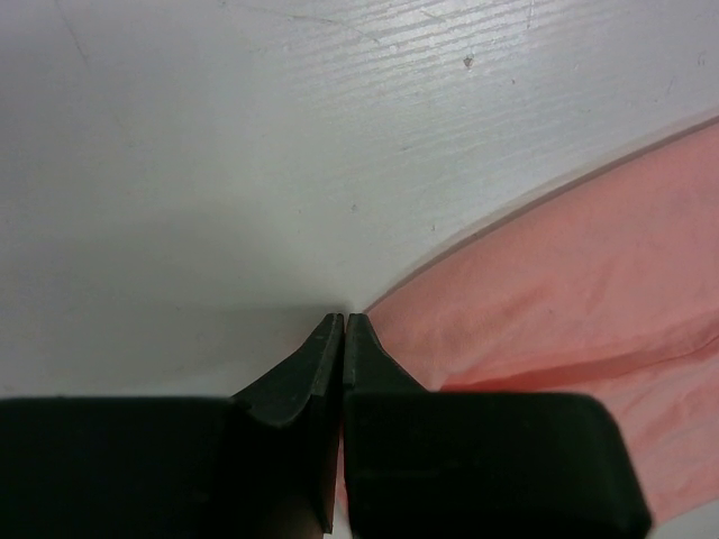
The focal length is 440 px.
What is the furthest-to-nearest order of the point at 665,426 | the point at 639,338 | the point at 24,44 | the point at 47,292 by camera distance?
the point at 665,426 > the point at 639,338 > the point at 47,292 > the point at 24,44

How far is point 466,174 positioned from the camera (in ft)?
0.467

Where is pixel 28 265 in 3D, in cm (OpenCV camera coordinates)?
(-9.7, -0.2, 12.3)

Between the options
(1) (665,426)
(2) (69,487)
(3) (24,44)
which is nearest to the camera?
(2) (69,487)

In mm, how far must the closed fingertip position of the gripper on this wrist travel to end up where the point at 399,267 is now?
26

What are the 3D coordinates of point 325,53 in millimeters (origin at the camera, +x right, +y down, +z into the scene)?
(-11, -61, 120)

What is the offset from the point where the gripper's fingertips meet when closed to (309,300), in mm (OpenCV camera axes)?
(-12, -7, -2)

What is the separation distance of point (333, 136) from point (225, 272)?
5.4 cm

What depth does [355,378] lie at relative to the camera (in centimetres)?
8.6

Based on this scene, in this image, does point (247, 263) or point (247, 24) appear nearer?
point (247, 24)

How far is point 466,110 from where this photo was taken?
13.4 centimetres

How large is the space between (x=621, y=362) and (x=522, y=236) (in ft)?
0.270

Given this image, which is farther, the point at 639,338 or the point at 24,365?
the point at 639,338

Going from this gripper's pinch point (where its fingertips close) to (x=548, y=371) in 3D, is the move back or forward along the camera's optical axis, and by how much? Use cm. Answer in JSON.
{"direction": "forward", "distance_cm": 3.1}

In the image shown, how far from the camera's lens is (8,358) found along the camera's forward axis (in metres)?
0.133

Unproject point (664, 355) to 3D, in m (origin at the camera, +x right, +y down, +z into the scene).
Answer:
(0.134, 0.037, 0.191)

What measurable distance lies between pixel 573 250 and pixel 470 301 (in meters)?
0.043

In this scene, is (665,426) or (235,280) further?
(665,426)

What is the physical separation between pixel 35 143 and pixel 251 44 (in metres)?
0.062

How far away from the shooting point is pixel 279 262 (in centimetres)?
14.0

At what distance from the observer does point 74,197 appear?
0.391 ft

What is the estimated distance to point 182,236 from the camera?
130mm

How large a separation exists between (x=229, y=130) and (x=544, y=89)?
98mm

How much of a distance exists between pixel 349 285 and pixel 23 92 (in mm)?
104

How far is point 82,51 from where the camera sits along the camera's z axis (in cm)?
10.7

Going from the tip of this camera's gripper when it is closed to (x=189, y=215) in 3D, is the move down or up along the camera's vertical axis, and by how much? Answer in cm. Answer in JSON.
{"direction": "up", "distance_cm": 3.4}

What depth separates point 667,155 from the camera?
0.156 metres
